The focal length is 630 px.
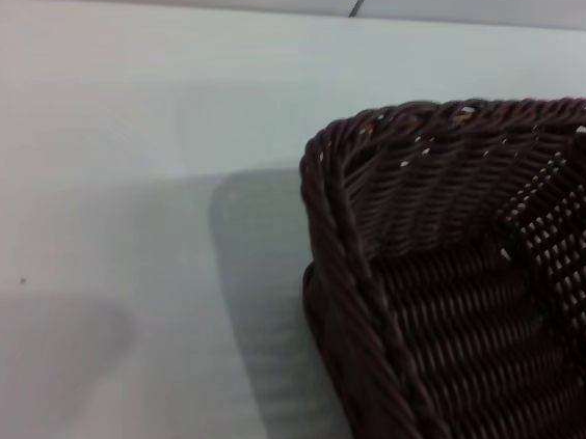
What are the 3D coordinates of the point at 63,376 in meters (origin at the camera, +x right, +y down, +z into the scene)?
(-0.104, 0.071, 0.290)

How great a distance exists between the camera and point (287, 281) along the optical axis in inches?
14.06

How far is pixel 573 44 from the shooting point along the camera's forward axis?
21.89 inches

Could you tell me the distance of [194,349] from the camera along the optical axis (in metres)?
0.32

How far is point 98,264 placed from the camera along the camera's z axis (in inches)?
12.63

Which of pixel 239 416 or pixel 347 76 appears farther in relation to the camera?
pixel 347 76

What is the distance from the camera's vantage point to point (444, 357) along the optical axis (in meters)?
0.36

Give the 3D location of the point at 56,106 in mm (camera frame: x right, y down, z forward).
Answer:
(-132, -63, 356)

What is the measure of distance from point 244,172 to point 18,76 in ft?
0.45

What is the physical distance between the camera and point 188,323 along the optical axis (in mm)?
324

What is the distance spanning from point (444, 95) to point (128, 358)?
0.29m

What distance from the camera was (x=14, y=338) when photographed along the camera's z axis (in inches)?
11.42

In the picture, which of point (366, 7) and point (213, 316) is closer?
point (213, 316)

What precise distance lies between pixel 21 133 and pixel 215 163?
0.348 feet

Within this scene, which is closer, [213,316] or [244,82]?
[213,316]

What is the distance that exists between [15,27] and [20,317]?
0.586 feet

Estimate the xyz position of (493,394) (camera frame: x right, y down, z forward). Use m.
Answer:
(0.112, 0.099, 0.358)

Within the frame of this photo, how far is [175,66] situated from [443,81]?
0.636 ft

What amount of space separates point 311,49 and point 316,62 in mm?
11

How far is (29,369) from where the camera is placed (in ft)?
0.94

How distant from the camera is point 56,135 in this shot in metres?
0.35
